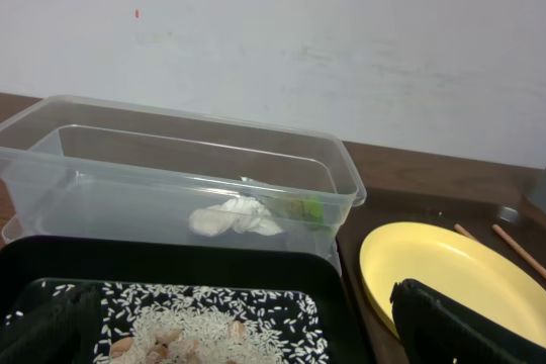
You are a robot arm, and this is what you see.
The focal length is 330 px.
<question>How far ahead of the fingertips is the pale-yellow plate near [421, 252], measured along the gripper's pointing direction?</question>
<answer>I'd say 22.0 cm.</answer>
<question>The pale-yellow plate sideways from the fingers: how far?</question>
<answer>19.5 cm right, approximately.</answer>
